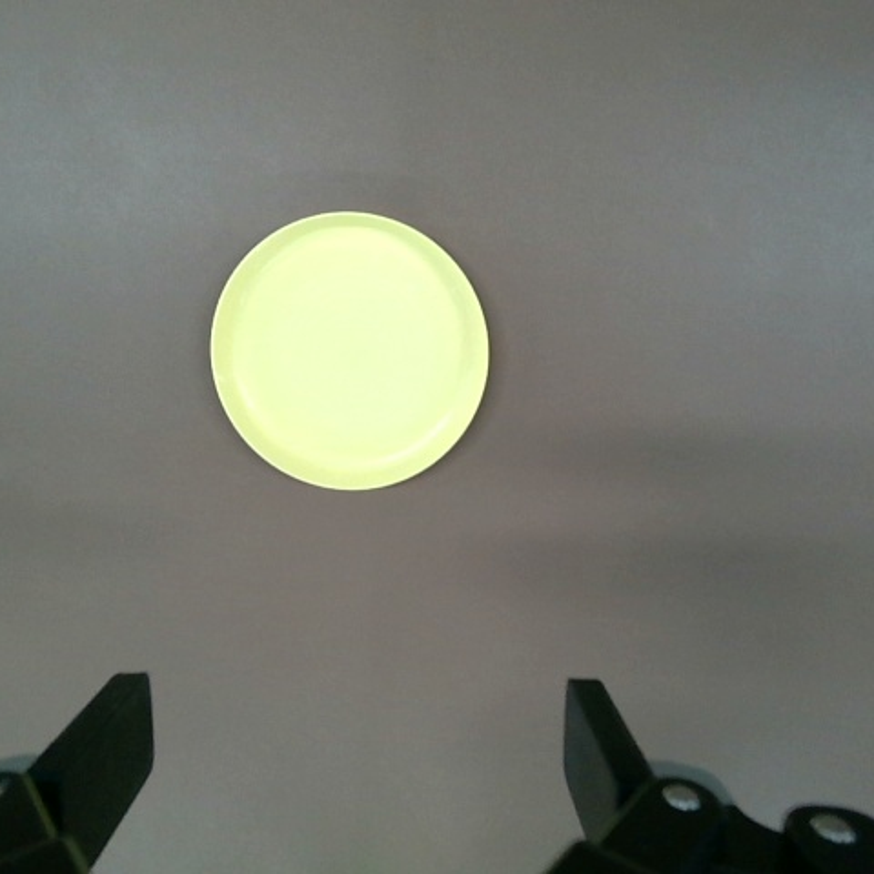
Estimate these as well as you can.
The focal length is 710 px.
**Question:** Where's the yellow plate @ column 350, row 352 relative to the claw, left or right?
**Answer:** Left.

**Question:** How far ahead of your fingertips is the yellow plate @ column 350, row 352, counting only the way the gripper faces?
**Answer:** 13.1 inches.

